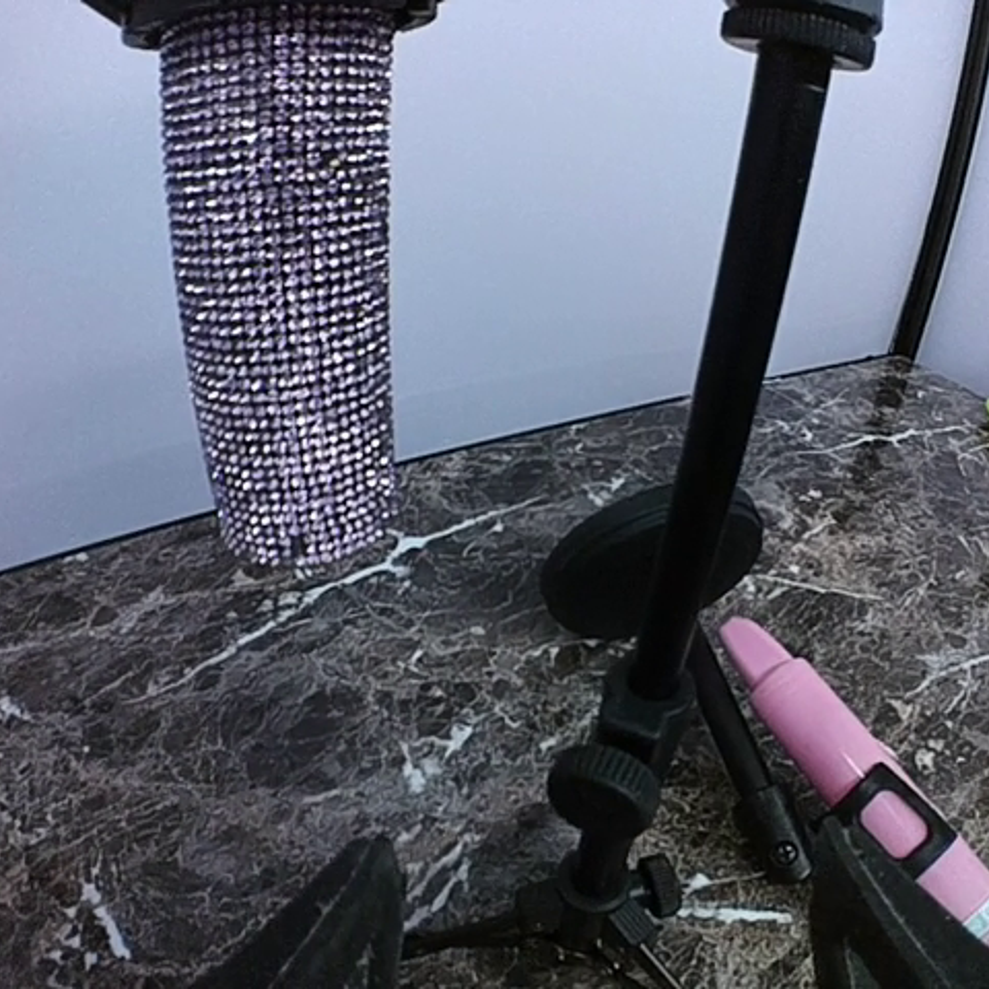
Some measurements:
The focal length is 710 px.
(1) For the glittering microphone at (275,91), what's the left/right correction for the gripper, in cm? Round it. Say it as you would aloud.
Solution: five centimetres to the left
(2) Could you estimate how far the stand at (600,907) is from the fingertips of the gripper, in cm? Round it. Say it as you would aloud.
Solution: eleven centimetres
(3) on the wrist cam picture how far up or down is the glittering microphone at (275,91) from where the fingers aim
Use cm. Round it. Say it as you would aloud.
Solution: eleven centimetres up
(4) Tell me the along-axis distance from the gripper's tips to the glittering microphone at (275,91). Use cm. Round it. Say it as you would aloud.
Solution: three centimetres
